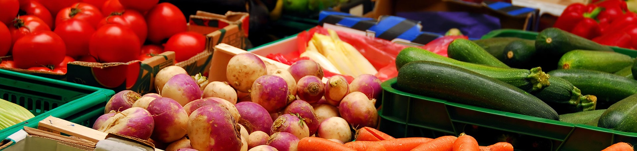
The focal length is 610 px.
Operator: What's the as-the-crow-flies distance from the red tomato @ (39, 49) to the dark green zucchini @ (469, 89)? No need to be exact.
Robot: 514 mm
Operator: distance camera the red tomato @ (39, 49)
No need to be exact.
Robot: 738 mm
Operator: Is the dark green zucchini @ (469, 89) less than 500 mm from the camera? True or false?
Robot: False
